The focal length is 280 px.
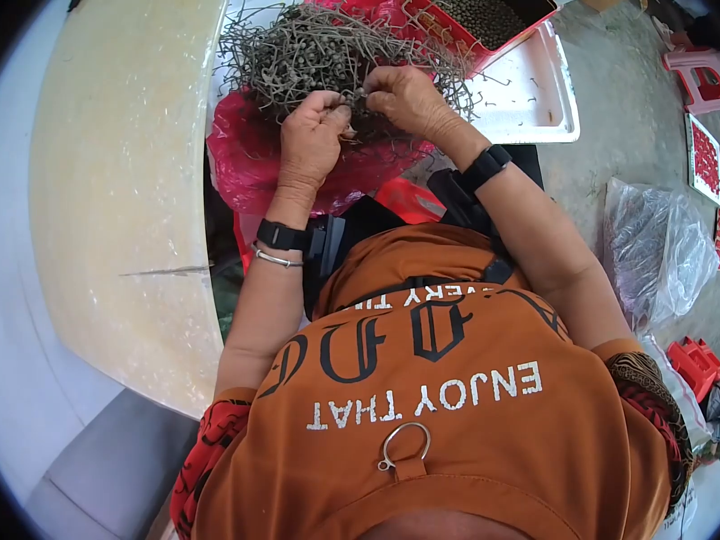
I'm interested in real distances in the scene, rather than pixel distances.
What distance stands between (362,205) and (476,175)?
226 millimetres

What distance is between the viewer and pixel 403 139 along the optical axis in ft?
1.091

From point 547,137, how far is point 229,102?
1.582 ft

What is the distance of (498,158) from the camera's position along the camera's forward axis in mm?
225

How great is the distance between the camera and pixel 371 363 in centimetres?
17.3

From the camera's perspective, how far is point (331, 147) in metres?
0.262

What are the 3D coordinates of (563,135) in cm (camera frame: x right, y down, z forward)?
(31.0, -21.0, 30.2)

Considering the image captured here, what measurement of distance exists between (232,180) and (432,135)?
0.287 metres

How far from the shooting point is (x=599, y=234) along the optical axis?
0.794 m

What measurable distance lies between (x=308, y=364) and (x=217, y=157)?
333 mm

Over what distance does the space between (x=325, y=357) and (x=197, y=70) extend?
0.291 m

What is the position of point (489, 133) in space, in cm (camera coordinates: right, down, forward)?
(18.1, -19.6, 32.7)

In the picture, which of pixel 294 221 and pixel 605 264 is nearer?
pixel 294 221

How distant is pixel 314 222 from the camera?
30.2 cm

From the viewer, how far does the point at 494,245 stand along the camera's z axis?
11.62 inches

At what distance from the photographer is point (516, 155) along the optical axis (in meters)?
0.385

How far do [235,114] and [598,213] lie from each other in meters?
1.223

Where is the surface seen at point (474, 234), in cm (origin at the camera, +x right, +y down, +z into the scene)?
(13.4, -4.2, 30.5)

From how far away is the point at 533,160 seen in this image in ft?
1.283
